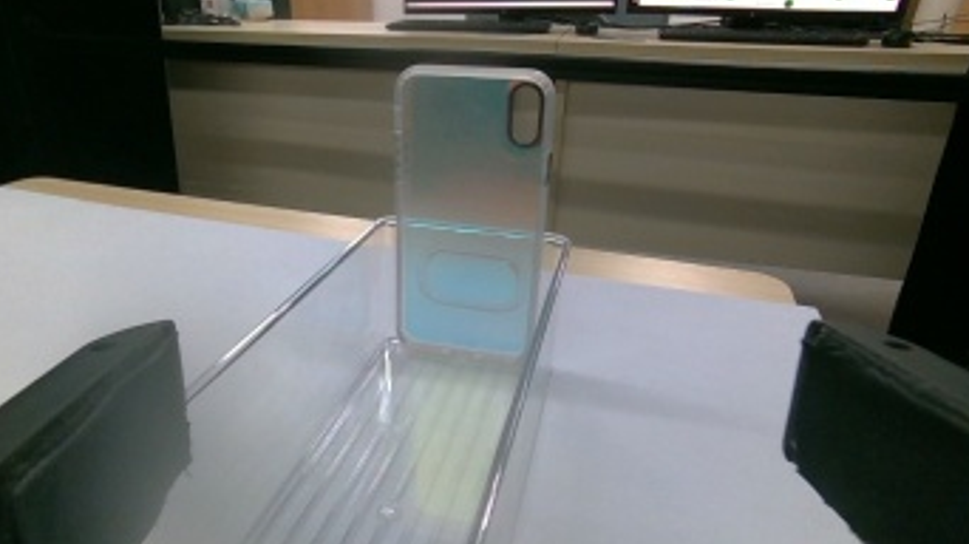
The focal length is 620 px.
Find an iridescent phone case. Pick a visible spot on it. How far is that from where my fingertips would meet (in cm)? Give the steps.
Where the fingertips would meet: pixel (478, 335), depth ~ 11.2 cm
Iridescent phone case: pixel (474, 109), depth ~ 28.1 cm
Forward = object depth - fingertip depth = 28.1 - 11.2 = 16.9 cm
Right of the fingertips ~ 1.2 cm
Down from the fingertips ~ -9.3 cm
Distance = sqrt(forward**2 + right**2 + down**2) = sqrt(16.9**2 + 1.2**2 + (-9.3)**2) = 19.3 cm
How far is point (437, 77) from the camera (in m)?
0.279
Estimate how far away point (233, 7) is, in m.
1.974
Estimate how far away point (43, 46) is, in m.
1.250
